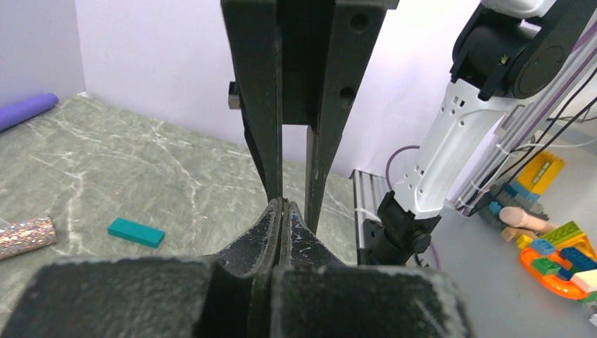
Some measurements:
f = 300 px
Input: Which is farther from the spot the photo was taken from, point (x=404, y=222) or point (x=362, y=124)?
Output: point (x=362, y=124)
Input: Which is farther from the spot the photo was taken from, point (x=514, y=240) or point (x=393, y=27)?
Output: point (x=514, y=240)
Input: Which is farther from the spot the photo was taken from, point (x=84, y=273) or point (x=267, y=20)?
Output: point (x=267, y=20)
